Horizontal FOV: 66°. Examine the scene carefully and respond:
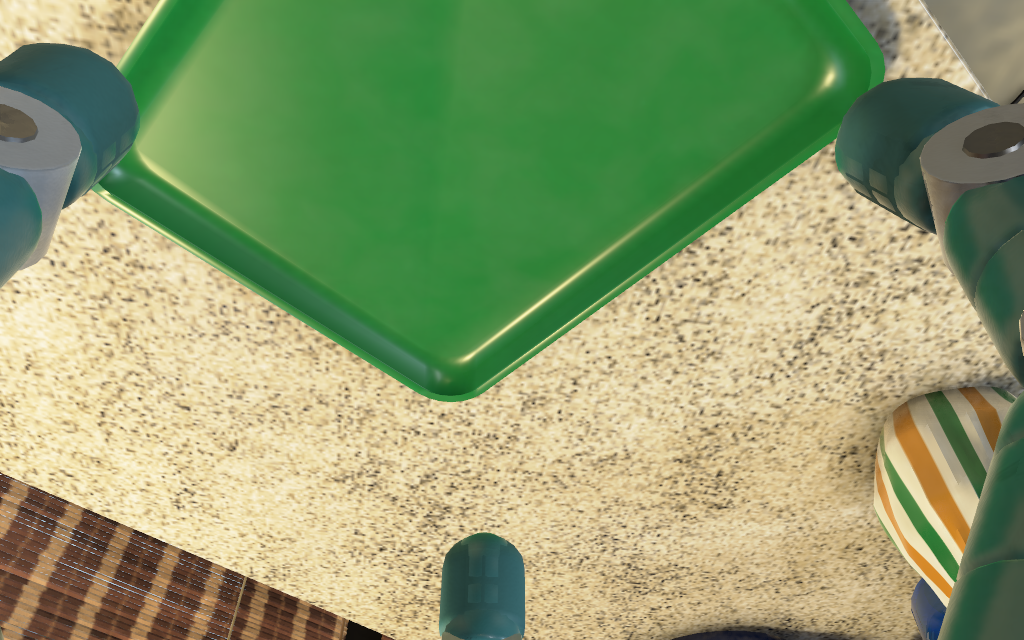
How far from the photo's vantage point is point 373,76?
43.7 centimetres

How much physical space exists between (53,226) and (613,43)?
37.1 centimetres

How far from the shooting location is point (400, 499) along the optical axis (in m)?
0.707

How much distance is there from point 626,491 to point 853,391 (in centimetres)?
20.8

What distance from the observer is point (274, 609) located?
1372 mm

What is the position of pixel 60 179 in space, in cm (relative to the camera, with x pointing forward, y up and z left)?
(9.2, 1.6, 5.2)

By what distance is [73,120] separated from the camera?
9.9 centimetres

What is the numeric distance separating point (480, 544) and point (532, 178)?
0.340 meters

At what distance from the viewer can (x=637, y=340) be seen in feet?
1.884

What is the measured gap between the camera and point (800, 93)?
44.3 cm

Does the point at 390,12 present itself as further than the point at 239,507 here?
No

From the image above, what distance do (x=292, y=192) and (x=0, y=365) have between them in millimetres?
295

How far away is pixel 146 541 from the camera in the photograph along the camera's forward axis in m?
1.281

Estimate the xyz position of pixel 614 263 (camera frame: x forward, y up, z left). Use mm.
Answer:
(516, 37, -67)

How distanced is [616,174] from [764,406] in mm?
251

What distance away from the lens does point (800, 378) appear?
0.600 metres

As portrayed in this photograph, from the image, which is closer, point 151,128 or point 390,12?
point 390,12

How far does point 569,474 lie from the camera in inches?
26.80

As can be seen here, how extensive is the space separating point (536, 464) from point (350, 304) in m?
0.226

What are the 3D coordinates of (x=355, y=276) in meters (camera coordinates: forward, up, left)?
(0.532, 0.029, 0.106)

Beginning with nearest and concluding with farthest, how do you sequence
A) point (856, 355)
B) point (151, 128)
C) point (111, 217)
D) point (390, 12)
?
point (390, 12) < point (151, 128) < point (111, 217) < point (856, 355)

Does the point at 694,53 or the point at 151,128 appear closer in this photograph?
the point at 694,53

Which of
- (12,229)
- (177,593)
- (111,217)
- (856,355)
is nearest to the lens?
(12,229)
